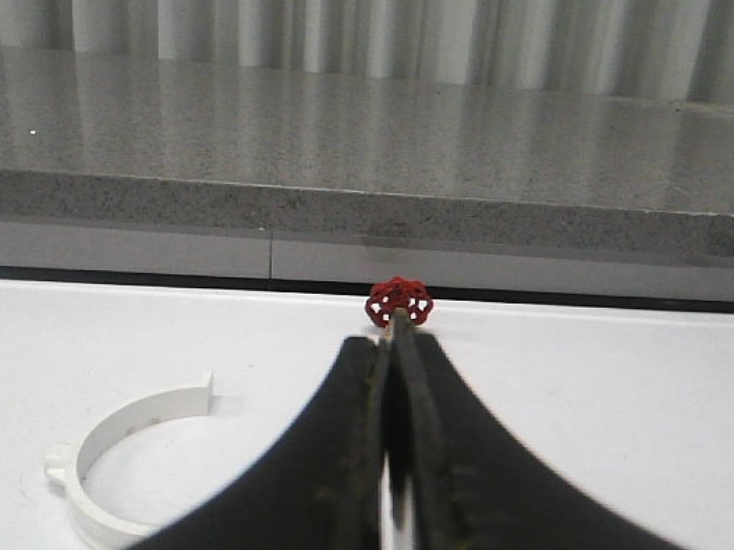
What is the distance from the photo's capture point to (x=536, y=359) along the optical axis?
52.5cm

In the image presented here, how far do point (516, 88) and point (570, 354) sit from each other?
2.269 feet

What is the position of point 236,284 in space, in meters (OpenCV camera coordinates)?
(-0.115, 0.008, 0.606)

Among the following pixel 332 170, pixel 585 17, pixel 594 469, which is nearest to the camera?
pixel 594 469

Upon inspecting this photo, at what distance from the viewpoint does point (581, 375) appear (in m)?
0.508

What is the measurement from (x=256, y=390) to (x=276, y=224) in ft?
0.517

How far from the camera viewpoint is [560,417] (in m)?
0.462

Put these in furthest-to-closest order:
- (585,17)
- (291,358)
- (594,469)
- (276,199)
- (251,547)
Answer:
(585,17) → (276,199) → (291,358) → (594,469) → (251,547)

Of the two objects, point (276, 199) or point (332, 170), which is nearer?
point (276, 199)

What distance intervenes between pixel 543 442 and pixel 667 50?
0.882m

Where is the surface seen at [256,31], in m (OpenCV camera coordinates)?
(-0.174, -0.386, 1.065)

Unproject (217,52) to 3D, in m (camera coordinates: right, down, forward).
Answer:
(-0.243, -0.363, 1.099)

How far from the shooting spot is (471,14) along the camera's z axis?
1045mm

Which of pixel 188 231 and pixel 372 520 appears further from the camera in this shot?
pixel 188 231

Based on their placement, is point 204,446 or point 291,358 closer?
point 204,446

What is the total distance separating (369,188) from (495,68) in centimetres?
65.4

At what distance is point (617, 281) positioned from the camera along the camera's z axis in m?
0.606

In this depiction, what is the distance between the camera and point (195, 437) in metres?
0.423

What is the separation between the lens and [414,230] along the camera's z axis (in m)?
0.575

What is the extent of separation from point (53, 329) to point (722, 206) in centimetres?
54.9

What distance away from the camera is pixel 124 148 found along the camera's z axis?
613 millimetres

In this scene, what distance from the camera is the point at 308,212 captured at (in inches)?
22.26

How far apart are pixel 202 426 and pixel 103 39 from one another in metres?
0.857
